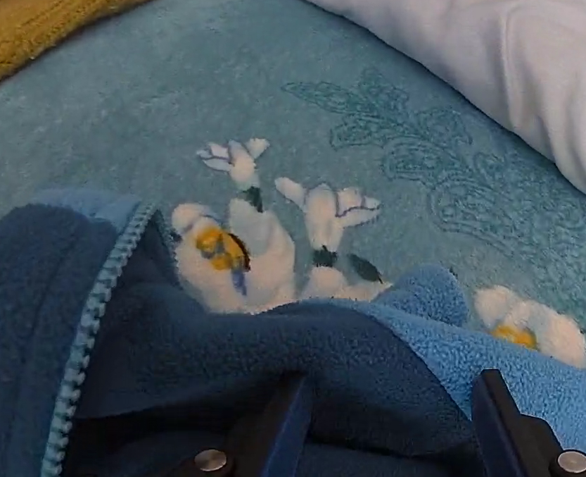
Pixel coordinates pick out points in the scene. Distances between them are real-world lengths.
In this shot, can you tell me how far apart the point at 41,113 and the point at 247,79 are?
0.123 metres

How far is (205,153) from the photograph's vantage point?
20.9 centimetres

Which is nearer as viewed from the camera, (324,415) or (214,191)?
(324,415)

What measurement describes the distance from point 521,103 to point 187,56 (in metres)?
0.198

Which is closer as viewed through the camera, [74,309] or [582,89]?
[74,309]

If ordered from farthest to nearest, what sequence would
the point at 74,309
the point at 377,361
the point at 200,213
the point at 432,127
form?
the point at 432,127, the point at 200,213, the point at 377,361, the point at 74,309

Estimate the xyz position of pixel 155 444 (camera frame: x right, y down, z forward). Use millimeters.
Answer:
(-43, 58, 111)

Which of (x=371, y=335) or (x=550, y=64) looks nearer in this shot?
(x=371, y=335)

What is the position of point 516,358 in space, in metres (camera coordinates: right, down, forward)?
(0.065, 0.035, 0.111)

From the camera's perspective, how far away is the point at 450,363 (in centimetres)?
10.8

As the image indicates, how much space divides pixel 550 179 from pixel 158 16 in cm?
27.6

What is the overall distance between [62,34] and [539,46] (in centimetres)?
29.6

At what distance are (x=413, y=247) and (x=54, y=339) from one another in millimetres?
155

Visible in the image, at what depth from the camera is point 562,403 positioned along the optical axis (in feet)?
0.346

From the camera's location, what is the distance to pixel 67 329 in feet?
0.243

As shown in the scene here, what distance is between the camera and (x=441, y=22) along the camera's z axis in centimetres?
22.5

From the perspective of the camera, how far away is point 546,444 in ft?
0.235

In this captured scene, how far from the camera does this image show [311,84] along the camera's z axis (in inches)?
9.36

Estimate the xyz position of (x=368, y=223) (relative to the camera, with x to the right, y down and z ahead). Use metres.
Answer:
(0.034, -0.007, 0.195)

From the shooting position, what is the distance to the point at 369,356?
10.8 centimetres

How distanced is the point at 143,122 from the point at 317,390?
17.0 cm

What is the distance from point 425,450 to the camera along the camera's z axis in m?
0.112

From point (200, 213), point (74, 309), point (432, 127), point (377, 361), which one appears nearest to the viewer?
point (74, 309)
